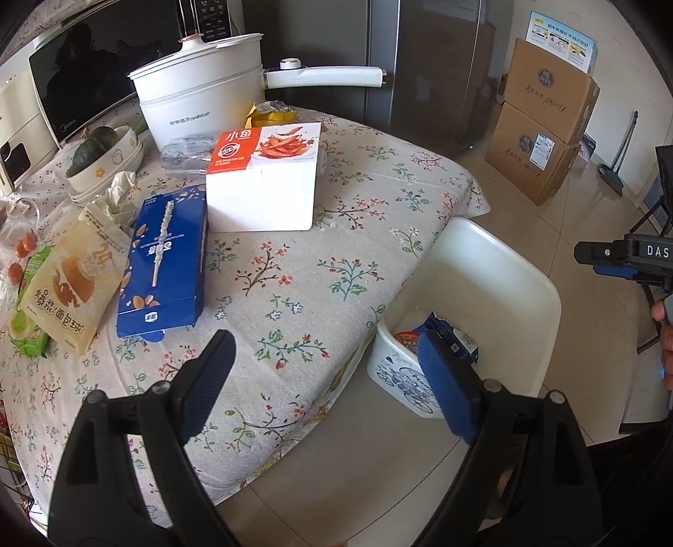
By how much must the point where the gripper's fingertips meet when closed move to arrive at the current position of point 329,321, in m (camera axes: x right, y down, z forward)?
(0.003, 0.009, 0.067)

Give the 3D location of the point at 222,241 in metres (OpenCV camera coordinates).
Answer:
(-0.106, -0.024, 0.250)

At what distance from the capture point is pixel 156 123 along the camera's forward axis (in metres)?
0.29

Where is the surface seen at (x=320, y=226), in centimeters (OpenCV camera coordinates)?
(-0.5, -3.9, 25.8)

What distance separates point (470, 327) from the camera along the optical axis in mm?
440

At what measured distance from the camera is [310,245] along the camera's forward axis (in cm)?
24.3

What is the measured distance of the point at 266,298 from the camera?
212mm

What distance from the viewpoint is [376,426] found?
404mm

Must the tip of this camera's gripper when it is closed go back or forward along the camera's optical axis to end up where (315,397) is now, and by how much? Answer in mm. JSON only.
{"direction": "forward", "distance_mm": 44}

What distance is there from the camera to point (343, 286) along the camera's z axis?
0.22 m

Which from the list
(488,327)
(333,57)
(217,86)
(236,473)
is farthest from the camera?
(333,57)

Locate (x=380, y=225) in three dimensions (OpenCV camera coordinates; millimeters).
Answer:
(56, -40, 256)

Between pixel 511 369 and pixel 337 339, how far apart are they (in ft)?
1.01

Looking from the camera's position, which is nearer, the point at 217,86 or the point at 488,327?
the point at 217,86

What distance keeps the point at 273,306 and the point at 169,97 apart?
326 millimetres

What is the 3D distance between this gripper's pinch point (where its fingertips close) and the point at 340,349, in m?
0.06

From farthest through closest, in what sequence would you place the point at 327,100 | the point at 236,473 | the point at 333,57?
the point at 327,100, the point at 333,57, the point at 236,473

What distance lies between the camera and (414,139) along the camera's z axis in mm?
574

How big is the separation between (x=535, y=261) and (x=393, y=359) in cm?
67.2

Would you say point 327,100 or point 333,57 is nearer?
point 333,57

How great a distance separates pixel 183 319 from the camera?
0.567ft

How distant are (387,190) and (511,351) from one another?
32.8 cm

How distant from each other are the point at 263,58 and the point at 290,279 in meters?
0.80

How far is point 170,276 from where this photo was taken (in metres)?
0.19

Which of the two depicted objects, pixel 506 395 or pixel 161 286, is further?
pixel 161 286

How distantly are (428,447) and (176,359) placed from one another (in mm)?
459

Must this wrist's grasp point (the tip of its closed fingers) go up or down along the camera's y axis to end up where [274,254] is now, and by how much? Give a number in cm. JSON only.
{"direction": "up", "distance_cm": 4.4}
